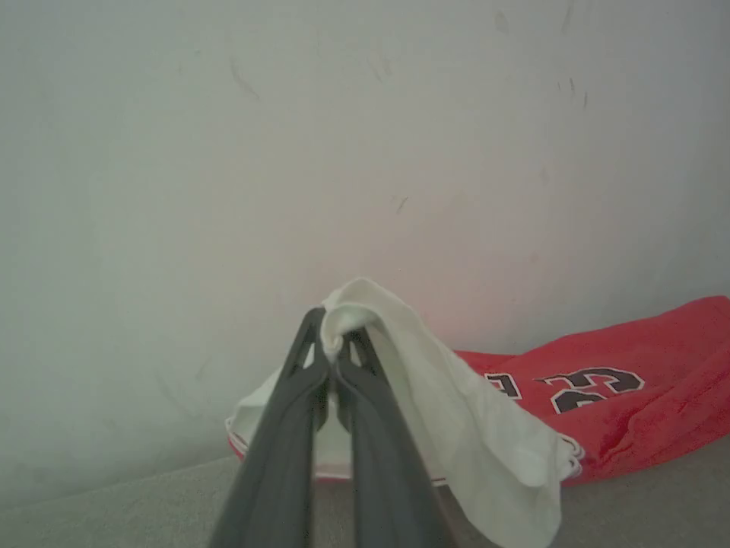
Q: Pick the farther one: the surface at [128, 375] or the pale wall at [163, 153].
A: surface at [128, 375]
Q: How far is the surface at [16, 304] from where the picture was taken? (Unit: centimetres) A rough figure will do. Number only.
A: 27
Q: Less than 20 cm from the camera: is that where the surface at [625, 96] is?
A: No
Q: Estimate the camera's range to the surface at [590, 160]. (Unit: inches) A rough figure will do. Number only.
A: 14
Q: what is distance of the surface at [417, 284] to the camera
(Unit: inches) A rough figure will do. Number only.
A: 15
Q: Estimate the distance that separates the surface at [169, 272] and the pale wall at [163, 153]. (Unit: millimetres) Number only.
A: 93
